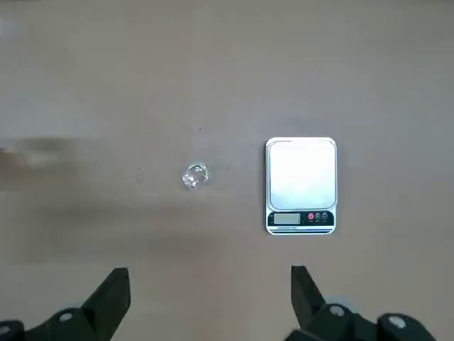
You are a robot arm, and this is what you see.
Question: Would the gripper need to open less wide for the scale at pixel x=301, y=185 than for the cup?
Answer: no

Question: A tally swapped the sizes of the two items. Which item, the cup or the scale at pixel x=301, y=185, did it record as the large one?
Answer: the cup

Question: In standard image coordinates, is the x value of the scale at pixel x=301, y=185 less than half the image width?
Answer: no

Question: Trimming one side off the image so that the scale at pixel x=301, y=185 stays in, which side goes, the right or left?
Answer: left

